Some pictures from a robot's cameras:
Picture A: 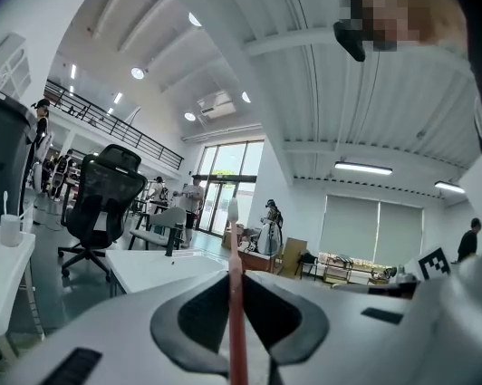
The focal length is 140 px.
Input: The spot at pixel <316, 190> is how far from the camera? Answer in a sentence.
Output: The camera is 4.03 m from the spot at pixel <316, 190>.
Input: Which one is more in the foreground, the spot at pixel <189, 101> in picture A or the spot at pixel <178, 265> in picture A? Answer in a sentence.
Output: The nearer one is the spot at pixel <178, 265> in picture A.
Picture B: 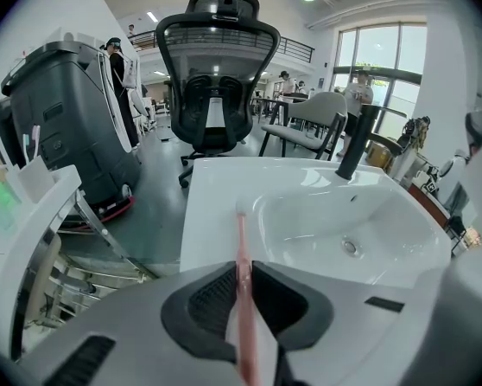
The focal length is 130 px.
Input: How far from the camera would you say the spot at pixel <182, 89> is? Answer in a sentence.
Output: It's roughly 0.52 m from the lens.
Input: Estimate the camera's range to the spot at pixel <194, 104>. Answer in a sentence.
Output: I'd estimate 0.60 m.
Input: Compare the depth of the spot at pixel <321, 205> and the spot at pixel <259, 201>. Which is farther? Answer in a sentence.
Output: I'd go with the spot at pixel <321, 205>.
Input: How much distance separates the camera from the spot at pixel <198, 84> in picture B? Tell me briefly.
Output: Around 0.52 m.
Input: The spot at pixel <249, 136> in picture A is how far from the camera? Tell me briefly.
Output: Roughly 5.37 m from the viewpoint.
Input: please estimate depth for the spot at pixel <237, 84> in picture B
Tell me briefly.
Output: 0.57 m, roughly.
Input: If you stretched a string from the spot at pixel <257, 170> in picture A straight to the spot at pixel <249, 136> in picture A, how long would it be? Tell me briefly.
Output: approx 1.47 m
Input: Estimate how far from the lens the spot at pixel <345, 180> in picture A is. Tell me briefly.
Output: Approximately 3.56 m.
